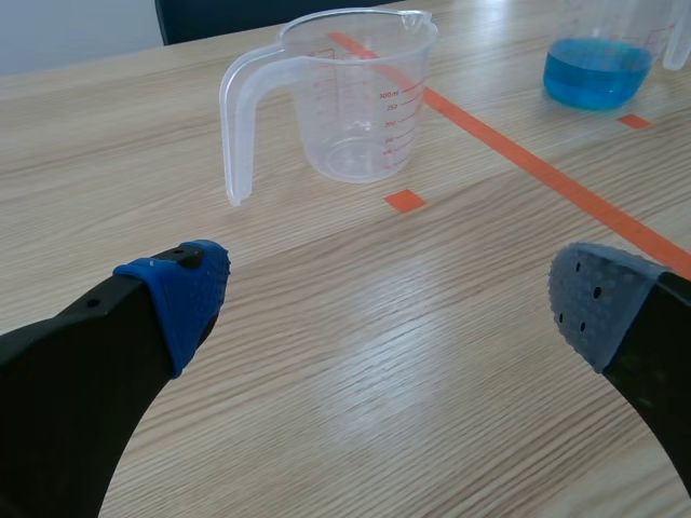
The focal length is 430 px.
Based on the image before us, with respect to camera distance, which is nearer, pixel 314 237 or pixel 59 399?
pixel 59 399

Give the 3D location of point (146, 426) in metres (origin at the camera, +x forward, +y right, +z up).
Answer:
(0.174, -0.084, -0.066)

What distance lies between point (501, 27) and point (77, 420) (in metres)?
0.586

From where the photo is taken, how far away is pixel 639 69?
0.324 metres

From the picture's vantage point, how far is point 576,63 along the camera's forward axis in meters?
0.327

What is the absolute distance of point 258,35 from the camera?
51.5 cm

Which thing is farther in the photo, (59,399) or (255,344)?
(255,344)

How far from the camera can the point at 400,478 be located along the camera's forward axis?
0.516 ft

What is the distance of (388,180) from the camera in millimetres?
290

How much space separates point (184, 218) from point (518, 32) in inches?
17.55

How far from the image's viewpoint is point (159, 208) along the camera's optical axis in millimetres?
279

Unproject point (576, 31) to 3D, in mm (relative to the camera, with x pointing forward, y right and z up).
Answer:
(313, 169, 176)

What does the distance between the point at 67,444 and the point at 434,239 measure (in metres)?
0.209

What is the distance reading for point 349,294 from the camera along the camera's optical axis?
221 millimetres

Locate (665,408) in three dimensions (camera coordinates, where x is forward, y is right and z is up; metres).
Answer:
(0.079, 0.059, -0.027)

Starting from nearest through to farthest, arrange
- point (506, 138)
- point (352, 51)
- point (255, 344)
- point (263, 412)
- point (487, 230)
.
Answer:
point (263, 412), point (255, 344), point (487, 230), point (352, 51), point (506, 138)

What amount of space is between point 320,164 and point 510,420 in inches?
7.57

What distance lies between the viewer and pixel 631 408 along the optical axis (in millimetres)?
172

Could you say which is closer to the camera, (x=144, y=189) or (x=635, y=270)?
(x=635, y=270)

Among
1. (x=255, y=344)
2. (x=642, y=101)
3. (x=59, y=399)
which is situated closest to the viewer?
(x=59, y=399)

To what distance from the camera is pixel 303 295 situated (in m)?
0.222

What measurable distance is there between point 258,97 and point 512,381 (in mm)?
190

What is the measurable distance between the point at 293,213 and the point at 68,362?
21.0 centimetres
